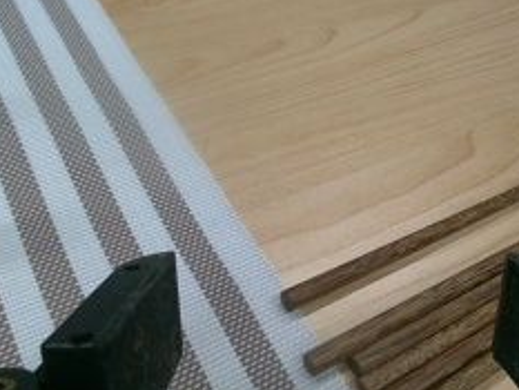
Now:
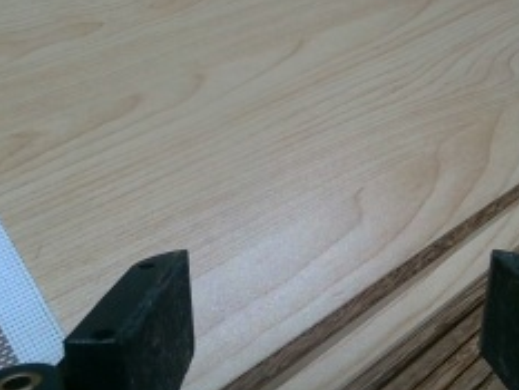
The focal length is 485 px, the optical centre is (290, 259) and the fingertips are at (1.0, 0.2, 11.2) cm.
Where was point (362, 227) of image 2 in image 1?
[474, 159]
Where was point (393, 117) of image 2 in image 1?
[500, 78]
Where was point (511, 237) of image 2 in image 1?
out of view
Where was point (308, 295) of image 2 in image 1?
[426, 204]
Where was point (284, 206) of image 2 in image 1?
[405, 135]
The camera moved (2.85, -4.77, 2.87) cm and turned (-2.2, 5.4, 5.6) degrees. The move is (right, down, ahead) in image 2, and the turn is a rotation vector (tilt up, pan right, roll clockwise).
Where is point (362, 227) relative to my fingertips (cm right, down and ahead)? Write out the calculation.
Same point in image 1: (474, 159)
Lens distortion: small
Corrected for the turn = (474, 159) rotated by (2.2, -5.4, -5.6) degrees = (414, 128)
Parallax in y = 128 − 227 = -99 px
Pixels from centre = 128 − 259 = -131 px
Depth = (focal length × move down − pixels from centre × move ahead) / parallax = (485 × (-4.77) − (-131) × 2.87) / (-99) = (-2313.45 − (-375.97)) / (-99) = -1937.48 / (-99) = 19.6 cm
Right of the camera = (x − centre x) × depth / focal length = (362 − 290) × 19.6 / 485 = 2.9 cm
Down from the camera = (y − centre y) × depth / focal length = (227 − 259) × 19.6 / 485 = -1.3 cm
From the fingertips = (right, down, depth) − fingertips = (2.9, -1.3, 19.6) − (1.0, 0.2, 11.2) = (1.9, -1.5, 8.4) cm
Is that point where the fingertips would close? no
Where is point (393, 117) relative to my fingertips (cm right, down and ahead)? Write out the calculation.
Same point in image 1: (500, 78)
Lens distortion: small
Corrected for the turn = (500, 78) rotated by (2.2, -5.4, -5.6) degrees = (432, 46)
Parallax in y = 46 − 117 = -71 px
Pixels from centre = 46 − 259 = -213 px
Depth = (focal length × move down − pixels from centre × move ahead) / parallax = (485 × (-4.77) − (-213) × 2.87) / (-71) = (-2313.45 − (-611.31)) / (-71) = -1702.14 / (-71) = 24.0 cm
Right of the camera = (x − centre x) × depth / focal length = (393 − 290) × 24.0 / 485 = 5.1 cm
Down from the camera = (y − centre y) × depth / focal length = (117 − 259) × 24.0 / 485 = -7.0 cm
From the fingertips = (right, down, depth) − fingertips = (5.1, -7.0, 24.0) − (1.0, 0.2, 11.2) = (4.1, -7.2, 12.8) cm
Is that point where the fingertips would close? no
